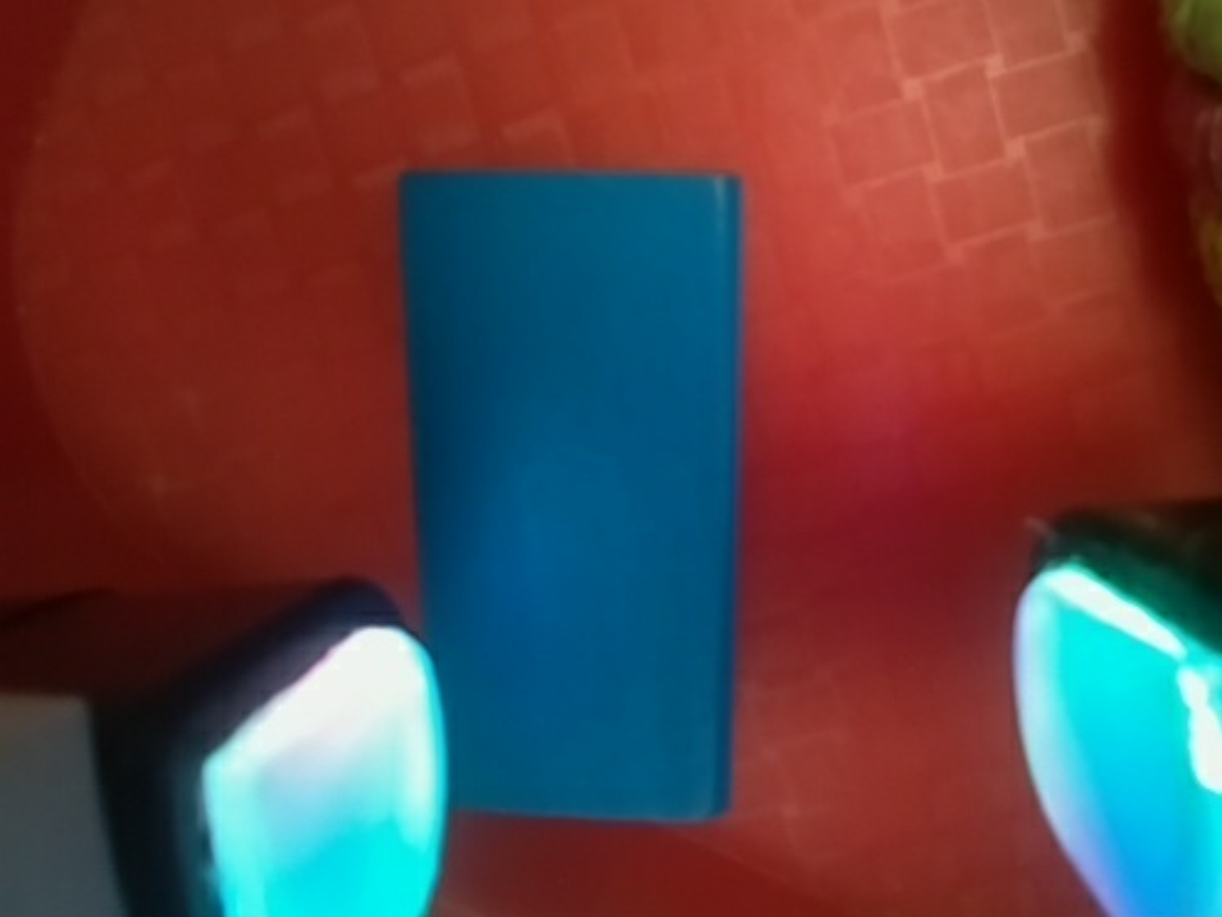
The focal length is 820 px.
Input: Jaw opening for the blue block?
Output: Around 0.03 meters
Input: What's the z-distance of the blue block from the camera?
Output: Around 0.07 meters
